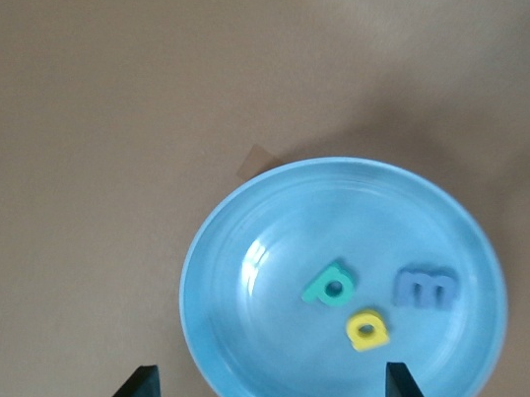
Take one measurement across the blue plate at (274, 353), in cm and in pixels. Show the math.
True size ≈ 19.6 cm
Edge pixels: (203, 373), (480, 229)
Size in pixels = √((480 - 203)² + (373 - 229)²) = 312 px
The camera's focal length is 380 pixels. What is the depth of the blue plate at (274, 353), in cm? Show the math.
Depth = focal length · true size / size in pixels = 380 · 19.6 / 312 = 23.9 cm
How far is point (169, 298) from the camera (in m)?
0.272
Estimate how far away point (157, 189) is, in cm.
25.2
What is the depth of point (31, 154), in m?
0.255
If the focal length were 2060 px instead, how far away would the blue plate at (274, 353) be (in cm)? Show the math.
Depth = focal length · true size / size in pixels = 2060 · 19.6 / 312 = 129.4 cm
